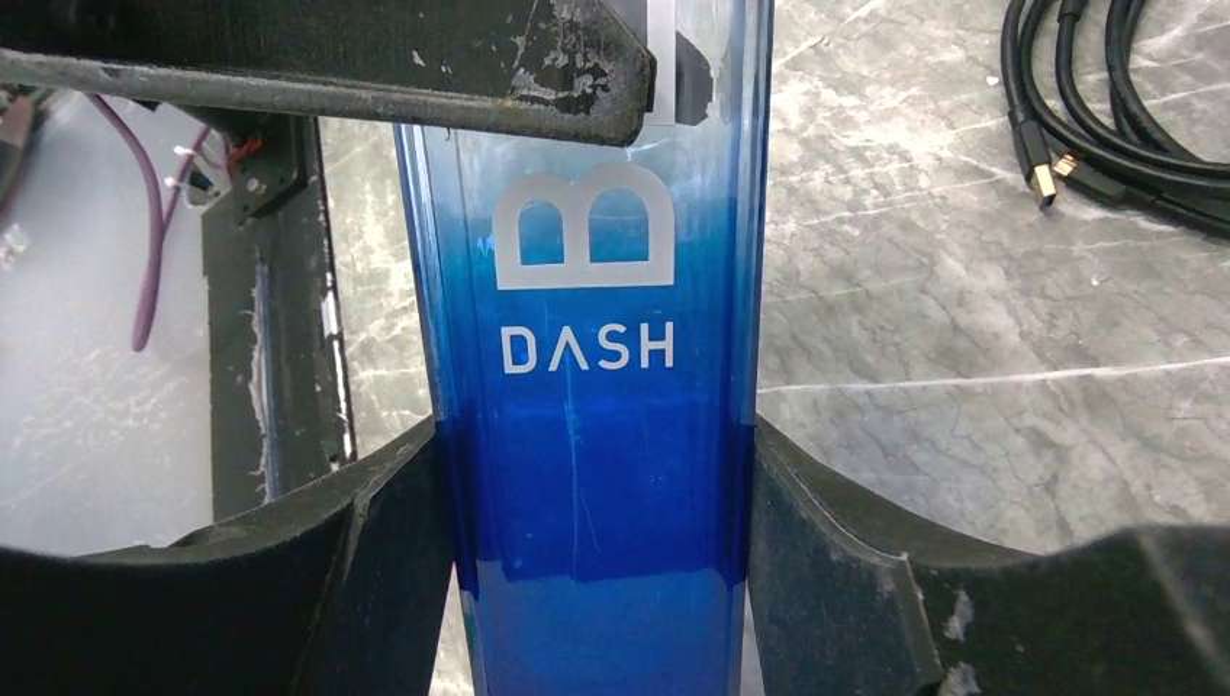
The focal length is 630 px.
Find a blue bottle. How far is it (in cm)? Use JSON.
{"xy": [586, 245], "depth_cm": 10.2}
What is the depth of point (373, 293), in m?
0.390
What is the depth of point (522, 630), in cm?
12.2
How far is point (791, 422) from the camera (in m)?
0.252
